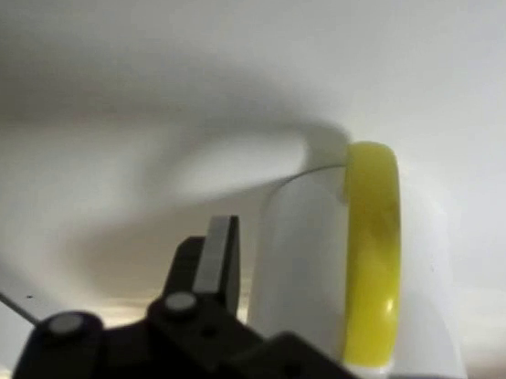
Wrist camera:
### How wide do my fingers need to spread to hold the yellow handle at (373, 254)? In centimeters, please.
1.5 cm

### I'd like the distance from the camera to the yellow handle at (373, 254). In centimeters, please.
17.9 cm

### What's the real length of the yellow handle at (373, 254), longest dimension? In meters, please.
0.072 m

